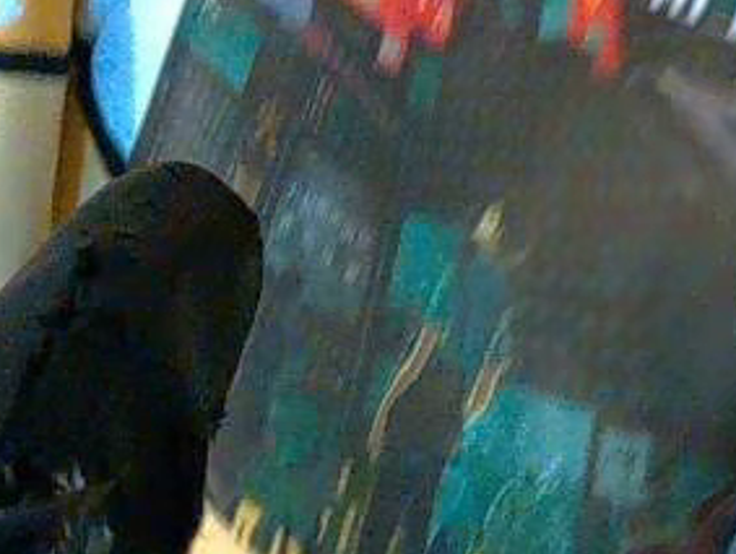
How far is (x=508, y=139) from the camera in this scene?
0.464 feet

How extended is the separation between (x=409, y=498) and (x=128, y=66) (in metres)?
0.110

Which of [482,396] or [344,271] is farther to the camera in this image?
[344,271]

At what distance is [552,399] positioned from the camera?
5.33 inches

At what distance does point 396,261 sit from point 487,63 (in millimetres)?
33

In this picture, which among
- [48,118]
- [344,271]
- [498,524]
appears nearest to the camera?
[498,524]

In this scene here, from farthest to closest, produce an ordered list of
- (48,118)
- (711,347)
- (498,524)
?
1. (48,118)
2. (498,524)
3. (711,347)

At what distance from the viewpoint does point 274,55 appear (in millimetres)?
183

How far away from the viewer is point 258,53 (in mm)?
186

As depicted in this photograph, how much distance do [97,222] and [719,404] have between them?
7.0cm

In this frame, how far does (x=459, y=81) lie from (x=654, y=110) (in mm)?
34

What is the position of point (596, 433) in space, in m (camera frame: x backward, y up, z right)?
(-0.130, -0.019, 0.028)

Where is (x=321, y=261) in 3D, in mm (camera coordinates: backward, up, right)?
(-171, 3, -7)

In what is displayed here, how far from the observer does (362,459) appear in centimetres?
16.2

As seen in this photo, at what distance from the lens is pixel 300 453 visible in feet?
0.567

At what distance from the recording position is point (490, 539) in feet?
0.469

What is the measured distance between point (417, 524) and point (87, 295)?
0.284 feet

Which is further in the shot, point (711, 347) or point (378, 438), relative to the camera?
point (378, 438)

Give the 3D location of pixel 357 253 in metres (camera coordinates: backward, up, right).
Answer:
(-0.165, 0.004, -0.001)

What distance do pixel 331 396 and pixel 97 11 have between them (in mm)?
104

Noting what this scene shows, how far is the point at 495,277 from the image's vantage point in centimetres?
14.3

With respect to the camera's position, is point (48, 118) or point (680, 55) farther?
point (48, 118)

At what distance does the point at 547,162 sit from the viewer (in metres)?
0.136
